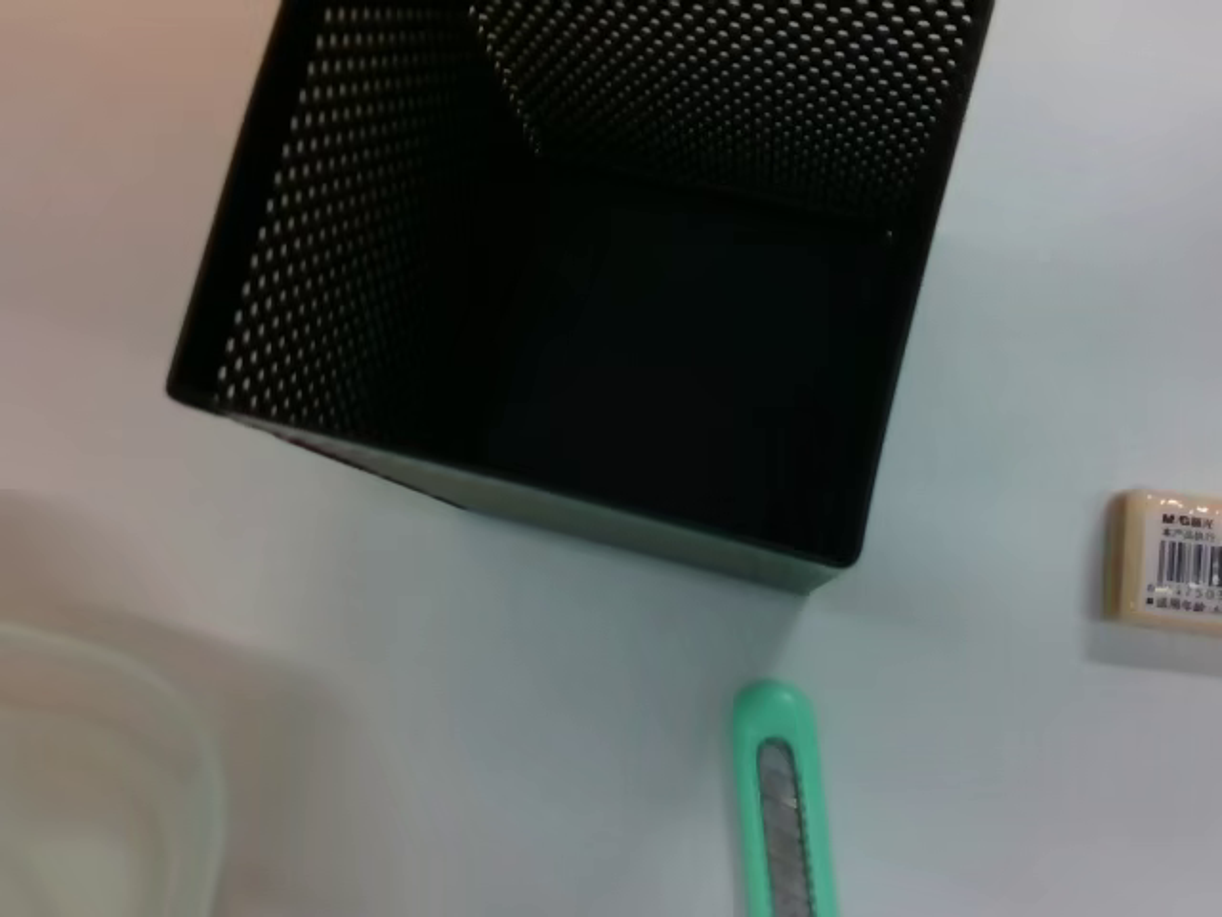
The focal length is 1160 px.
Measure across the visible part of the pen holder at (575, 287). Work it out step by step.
True span ~ 7.5 cm
Edges: (240, 138), (915, 302)
Apparent span = sqrt((915 - 240)**2 + (302 - 138)**2) = 695 px
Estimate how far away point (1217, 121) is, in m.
0.221
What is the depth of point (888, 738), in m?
0.213
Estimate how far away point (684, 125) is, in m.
0.200
